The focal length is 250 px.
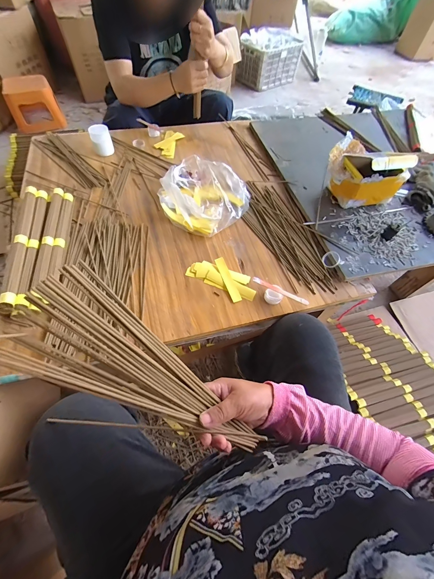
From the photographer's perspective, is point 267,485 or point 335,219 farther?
point 335,219

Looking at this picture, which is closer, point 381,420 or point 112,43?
point 381,420

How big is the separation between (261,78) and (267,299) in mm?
2152

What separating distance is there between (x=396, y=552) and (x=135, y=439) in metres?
0.369

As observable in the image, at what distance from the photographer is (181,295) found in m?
0.527

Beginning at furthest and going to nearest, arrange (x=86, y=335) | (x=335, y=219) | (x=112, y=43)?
(x=112, y=43) → (x=335, y=219) → (x=86, y=335)

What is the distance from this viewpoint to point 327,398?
1.420 feet

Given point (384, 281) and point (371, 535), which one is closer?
point (371, 535)

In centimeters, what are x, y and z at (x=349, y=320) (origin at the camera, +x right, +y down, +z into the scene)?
(51.3, 11.9, 97.2)

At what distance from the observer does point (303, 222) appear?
0.646m

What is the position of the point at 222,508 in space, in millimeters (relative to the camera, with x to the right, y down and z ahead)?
(5, 202, 231)

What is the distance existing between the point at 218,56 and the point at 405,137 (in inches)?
27.39

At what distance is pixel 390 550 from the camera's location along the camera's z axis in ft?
0.519

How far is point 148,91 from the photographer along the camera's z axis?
2.694 feet

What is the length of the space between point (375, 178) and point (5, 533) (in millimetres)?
1256

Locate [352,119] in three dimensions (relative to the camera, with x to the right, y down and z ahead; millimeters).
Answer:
(574, -719, 1059)

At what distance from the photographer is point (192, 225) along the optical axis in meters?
0.585

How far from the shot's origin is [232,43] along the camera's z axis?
1.431 m

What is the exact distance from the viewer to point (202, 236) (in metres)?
0.613

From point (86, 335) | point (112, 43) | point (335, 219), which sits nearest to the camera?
point (86, 335)

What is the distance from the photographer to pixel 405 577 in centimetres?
14.0

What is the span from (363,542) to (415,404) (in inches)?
26.53

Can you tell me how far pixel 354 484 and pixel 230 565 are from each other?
0.125m
